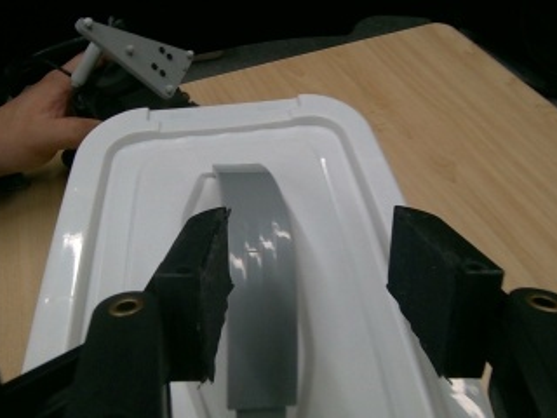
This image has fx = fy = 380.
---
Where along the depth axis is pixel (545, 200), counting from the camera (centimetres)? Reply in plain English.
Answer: About 35.7 centimeters.
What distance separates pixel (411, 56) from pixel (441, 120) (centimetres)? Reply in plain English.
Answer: That's roughly 12.3 centimeters.
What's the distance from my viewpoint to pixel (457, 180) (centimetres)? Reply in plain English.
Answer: I'd estimate 37.0 centimeters.
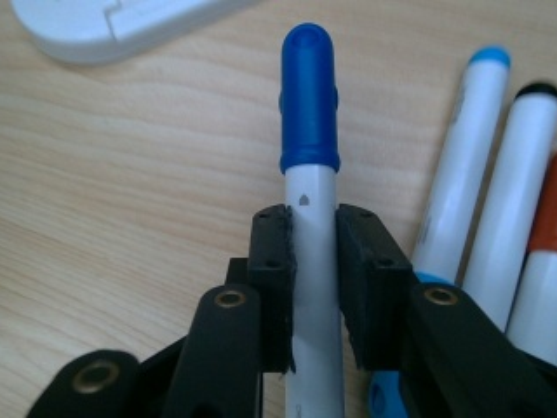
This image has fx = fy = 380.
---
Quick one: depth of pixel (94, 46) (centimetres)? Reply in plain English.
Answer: Pixel (94, 46) sits about 16.0 centimeters away.
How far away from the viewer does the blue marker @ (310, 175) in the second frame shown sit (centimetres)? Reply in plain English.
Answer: It's 9.5 centimeters away.
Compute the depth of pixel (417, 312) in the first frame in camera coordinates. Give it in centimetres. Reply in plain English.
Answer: Somewhere near 8.6 centimeters.
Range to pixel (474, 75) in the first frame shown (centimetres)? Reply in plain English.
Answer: About 46.8 centimeters from the camera.
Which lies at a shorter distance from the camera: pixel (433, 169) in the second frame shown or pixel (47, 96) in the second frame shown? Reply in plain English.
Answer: Pretty sure it's pixel (433, 169) in the second frame shown.
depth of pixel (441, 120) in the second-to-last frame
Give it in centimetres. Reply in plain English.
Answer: Estimated at 41.9 centimeters.
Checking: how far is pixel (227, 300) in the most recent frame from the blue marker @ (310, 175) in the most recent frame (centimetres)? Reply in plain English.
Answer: About 4.0 centimeters apart.
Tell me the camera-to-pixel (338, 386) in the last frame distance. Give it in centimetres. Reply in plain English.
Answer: Around 8.7 centimeters.
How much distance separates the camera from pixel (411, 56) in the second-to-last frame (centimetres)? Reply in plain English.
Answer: The depth is 49.0 centimeters.
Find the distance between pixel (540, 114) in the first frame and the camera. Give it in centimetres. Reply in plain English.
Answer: Pixel (540, 114) in the first frame sits about 42.9 centimeters away.
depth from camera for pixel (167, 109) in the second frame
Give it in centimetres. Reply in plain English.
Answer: It's roughly 15.8 centimeters from the lens.
